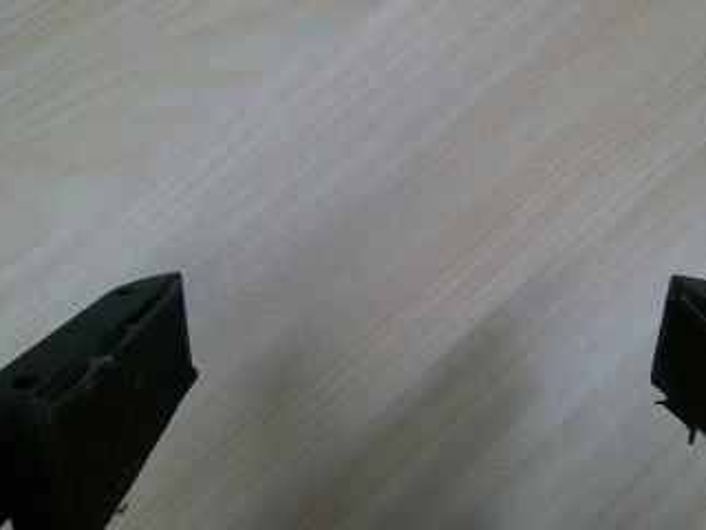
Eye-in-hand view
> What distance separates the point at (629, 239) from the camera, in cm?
13.2cm
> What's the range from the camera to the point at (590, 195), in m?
0.135m
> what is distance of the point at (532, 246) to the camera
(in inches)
5.2in
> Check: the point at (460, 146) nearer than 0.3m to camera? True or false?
true
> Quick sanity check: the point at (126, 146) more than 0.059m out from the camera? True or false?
true
